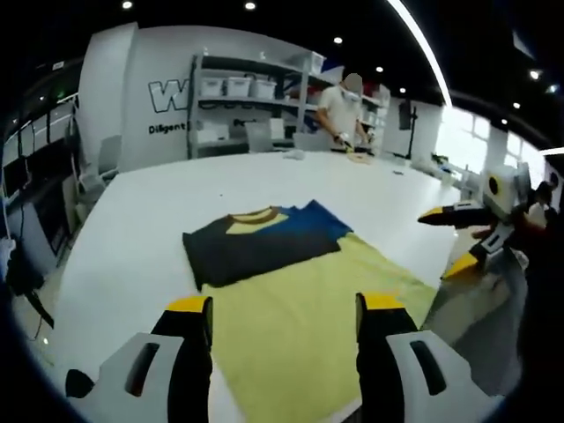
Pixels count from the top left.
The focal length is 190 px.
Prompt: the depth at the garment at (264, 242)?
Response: 363 mm

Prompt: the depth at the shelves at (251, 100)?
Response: 1942 mm

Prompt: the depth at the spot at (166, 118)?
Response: 1922 mm

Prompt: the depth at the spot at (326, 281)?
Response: 292 mm

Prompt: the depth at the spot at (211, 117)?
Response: 2316 mm

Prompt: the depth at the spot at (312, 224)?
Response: 442 mm

